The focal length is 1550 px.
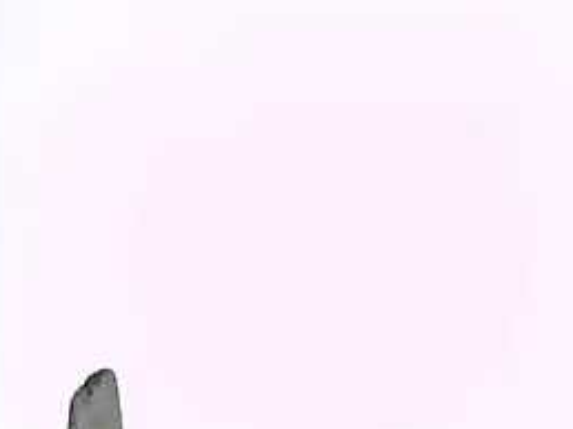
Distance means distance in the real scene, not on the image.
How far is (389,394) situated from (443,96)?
67 millimetres

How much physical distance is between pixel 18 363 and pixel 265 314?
50 millimetres

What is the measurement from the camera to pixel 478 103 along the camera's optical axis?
1.044 ft

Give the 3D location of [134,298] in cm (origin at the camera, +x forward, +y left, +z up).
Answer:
(30.3, 3.0, -1.7)

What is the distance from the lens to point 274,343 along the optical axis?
29.7 centimetres

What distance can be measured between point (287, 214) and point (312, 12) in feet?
0.163

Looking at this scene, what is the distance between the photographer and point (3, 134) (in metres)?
0.324

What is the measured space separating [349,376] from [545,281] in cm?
4.3

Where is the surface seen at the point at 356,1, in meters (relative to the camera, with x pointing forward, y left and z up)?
(0.333, -0.015, 0.047)

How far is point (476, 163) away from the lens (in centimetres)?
31.2

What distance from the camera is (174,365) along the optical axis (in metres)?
0.296

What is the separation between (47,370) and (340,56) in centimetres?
9.1

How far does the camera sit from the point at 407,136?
1.038 ft

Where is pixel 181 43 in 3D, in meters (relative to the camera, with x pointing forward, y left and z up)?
(0.331, 0.023, 0.037)

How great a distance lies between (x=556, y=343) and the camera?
0.961ft

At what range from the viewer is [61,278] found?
307 millimetres

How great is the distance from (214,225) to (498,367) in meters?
0.064

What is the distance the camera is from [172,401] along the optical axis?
11.53 inches
